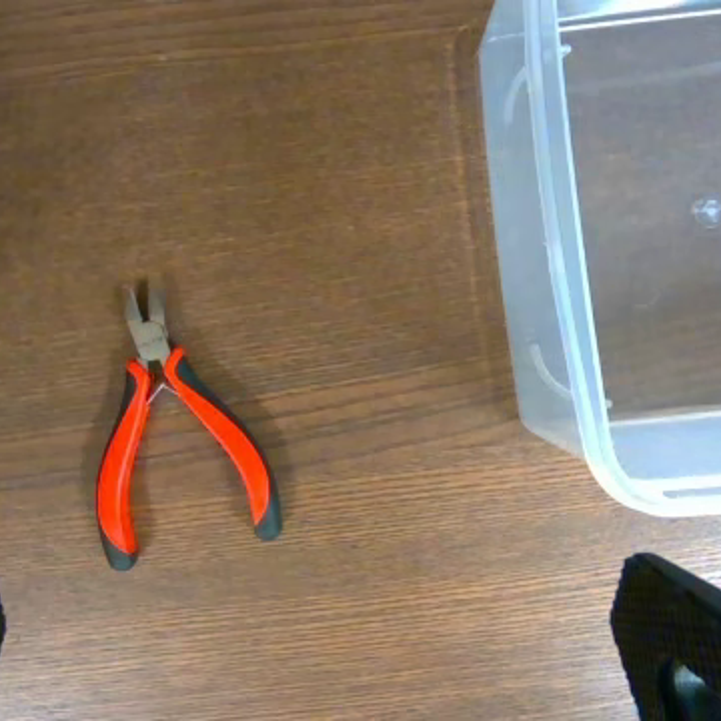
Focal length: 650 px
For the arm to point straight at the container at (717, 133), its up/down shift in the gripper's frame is 40 mm up.
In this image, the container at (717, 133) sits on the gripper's right.
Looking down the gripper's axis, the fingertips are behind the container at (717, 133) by 206 mm.
